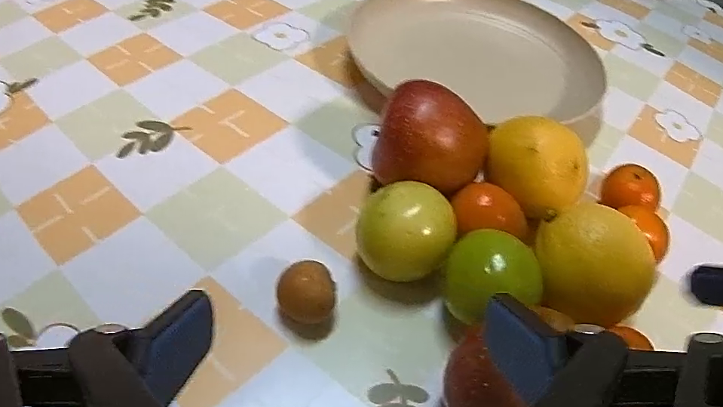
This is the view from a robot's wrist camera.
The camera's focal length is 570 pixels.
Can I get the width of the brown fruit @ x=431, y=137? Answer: 2.2 inches.
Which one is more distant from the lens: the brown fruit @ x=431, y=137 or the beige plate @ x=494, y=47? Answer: The beige plate.
